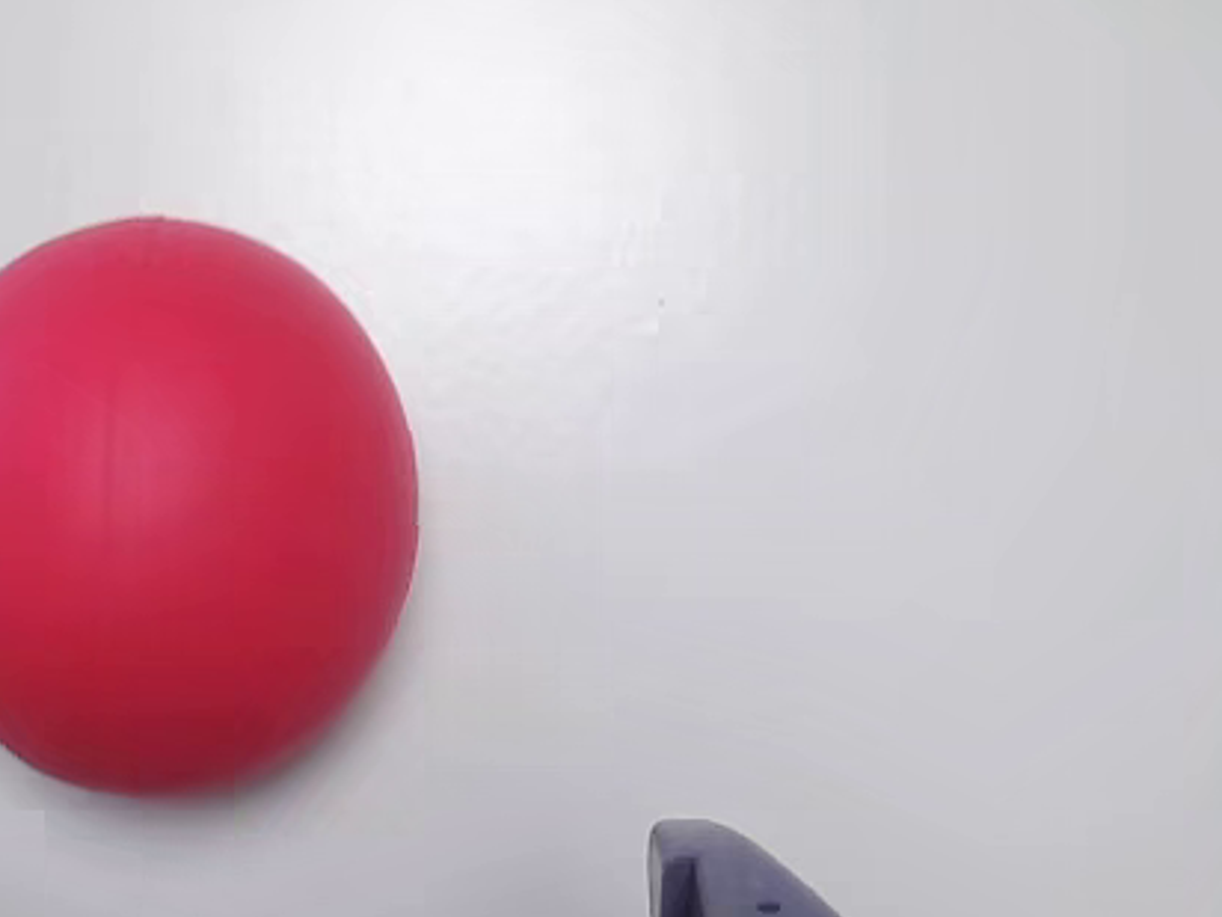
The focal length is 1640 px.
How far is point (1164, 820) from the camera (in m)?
0.221
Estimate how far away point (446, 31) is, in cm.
21.8
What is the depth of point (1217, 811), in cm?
22.1
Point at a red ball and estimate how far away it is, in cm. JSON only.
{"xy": [149, 476], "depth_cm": 16.1}
